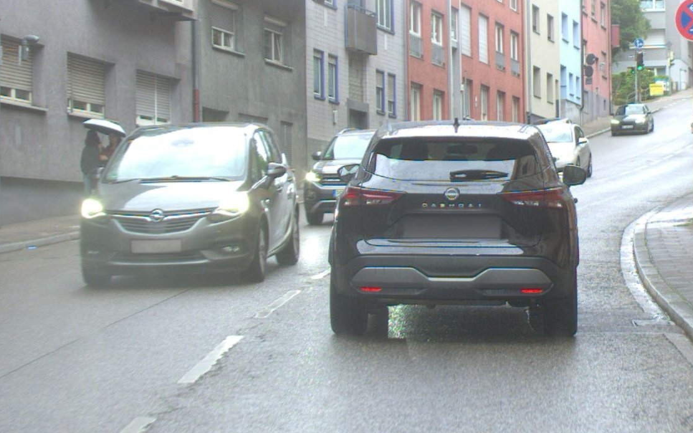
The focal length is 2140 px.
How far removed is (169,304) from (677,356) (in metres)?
5.86

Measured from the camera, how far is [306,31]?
5579 cm

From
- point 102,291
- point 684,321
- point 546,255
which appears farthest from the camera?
point 102,291

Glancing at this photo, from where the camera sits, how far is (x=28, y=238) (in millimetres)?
32509

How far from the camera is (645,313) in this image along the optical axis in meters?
17.9

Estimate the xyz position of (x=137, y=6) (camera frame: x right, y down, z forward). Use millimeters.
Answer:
(-4225, -4218, 43299)

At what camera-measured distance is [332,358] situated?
48.0 feet

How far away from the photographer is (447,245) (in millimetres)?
14708

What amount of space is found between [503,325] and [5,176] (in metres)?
23.1

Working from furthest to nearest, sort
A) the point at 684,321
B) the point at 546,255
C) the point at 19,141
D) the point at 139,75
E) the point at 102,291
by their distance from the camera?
the point at 139,75 > the point at 19,141 > the point at 102,291 > the point at 684,321 > the point at 546,255

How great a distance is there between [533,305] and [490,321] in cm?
33

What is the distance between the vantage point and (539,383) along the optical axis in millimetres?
12978

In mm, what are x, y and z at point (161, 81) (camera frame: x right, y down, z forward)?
(-3916, -2828, 45275)

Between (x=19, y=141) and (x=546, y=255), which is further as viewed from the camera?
(x=19, y=141)

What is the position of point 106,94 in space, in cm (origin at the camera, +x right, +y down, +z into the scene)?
(-469, -238, 4195)

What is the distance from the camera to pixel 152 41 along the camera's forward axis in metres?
44.1

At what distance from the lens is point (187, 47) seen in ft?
152

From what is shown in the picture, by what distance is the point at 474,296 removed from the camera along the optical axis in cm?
1468

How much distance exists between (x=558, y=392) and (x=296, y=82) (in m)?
42.2

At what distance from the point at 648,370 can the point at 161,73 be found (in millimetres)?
32028

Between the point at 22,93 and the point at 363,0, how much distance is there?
82.3ft

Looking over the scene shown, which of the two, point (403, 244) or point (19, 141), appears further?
point (19, 141)
